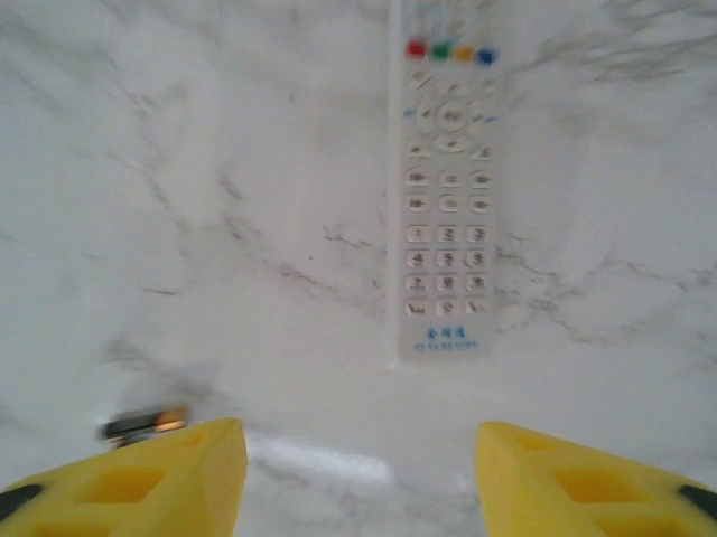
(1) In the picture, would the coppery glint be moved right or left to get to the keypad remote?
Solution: Right.
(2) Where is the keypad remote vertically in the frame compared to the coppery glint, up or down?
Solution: Up.
